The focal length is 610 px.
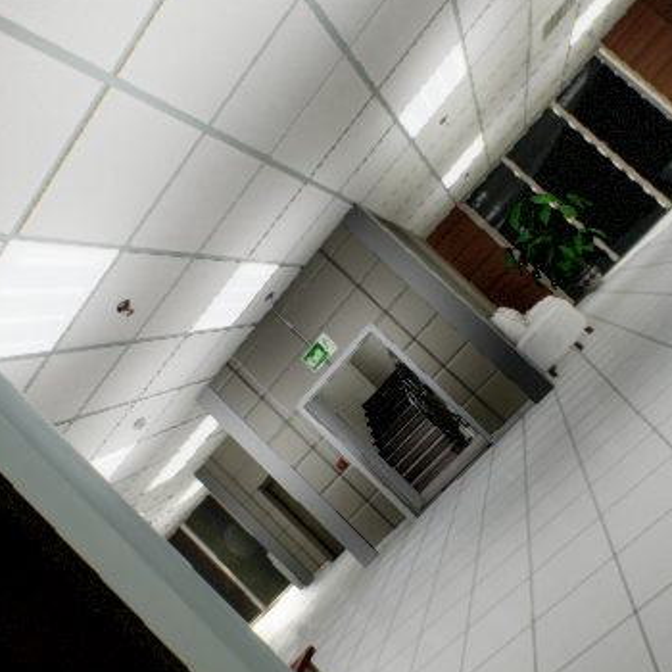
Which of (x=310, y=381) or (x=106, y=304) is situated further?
(x=310, y=381)

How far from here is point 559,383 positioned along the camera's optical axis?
716 centimetres

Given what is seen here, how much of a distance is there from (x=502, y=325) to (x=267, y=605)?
11.1 meters

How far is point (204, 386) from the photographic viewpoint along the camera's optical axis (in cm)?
847

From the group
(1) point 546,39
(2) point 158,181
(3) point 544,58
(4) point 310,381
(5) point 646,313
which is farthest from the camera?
(3) point 544,58

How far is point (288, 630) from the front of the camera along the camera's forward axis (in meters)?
9.28

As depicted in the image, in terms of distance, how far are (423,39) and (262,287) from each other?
3.08 m

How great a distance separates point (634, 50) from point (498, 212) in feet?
12.6

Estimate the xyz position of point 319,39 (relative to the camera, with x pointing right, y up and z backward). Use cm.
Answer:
(-11, 201, -441)

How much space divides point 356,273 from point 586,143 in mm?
7654

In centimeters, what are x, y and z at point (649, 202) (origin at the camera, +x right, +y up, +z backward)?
(636, 264, -1256)

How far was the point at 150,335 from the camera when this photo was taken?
5786mm

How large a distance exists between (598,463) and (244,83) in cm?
331

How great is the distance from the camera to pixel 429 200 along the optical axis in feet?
36.0

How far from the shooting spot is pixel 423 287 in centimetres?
757

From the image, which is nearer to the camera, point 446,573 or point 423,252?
point 446,573

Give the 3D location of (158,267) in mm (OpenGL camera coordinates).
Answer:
(-1402, 514, -4958)

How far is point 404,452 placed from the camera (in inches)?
413

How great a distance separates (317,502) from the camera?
816 centimetres

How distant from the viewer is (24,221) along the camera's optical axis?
3.42 metres

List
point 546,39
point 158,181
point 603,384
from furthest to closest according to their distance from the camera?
1. point 546,39
2. point 603,384
3. point 158,181

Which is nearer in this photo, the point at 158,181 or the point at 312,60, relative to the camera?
the point at 158,181

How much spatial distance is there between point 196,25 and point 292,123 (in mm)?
1684
